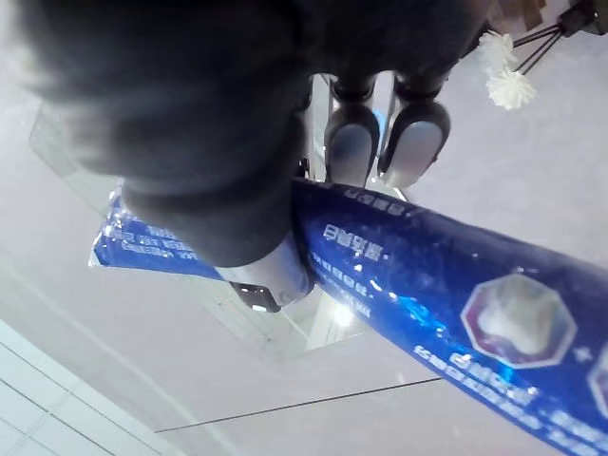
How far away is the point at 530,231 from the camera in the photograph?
1.465 ft

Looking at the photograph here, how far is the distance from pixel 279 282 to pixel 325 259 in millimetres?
17

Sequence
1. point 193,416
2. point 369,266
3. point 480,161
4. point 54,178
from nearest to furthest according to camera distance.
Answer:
point 369,266
point 480,161
point 54,178
point 193,416

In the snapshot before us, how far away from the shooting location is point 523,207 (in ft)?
1.417

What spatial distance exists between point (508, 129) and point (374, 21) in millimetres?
439

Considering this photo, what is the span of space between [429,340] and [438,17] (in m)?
0.076

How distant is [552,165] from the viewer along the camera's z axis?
1.290 feet

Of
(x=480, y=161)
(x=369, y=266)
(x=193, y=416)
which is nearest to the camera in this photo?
(x=369, y=266)

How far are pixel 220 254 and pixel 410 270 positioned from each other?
0.052m

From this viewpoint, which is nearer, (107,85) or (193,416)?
(107,85)

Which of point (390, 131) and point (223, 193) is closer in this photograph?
point (223, 193)

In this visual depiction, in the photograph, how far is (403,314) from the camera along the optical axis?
0.078 meters

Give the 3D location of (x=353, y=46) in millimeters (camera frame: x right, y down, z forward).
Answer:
(12, -41, 60)

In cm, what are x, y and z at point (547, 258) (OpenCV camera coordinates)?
(6.0, 0.5, 6.8)

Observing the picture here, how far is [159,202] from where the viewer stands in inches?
2.47

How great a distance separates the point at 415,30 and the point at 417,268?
0.055 m

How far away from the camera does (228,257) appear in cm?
7.8

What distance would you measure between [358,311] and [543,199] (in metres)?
0.483

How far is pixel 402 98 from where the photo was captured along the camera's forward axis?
4.27 inches

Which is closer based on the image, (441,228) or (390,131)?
(441,228)

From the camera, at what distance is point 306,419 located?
0.876 metres

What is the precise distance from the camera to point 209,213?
0.213 feet

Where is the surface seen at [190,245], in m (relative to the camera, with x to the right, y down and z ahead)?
(-0.029, 0.002, 0.078)
